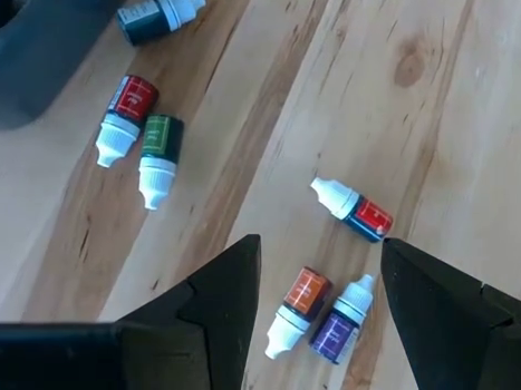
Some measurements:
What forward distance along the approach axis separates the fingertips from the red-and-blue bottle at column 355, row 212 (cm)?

8.4

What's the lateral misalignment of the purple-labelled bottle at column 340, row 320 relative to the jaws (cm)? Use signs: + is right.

+1.3

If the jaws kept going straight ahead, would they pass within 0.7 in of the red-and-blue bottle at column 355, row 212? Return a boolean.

false

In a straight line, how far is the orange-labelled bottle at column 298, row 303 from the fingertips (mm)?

82

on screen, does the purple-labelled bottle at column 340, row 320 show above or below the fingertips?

below

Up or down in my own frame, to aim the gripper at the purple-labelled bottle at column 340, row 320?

down

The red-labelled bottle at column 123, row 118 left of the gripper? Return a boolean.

true

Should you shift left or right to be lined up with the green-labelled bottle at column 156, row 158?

left

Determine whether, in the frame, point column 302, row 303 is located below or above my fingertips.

below

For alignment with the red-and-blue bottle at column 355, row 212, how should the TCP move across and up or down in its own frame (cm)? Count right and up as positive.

[+2.2, -2.1]

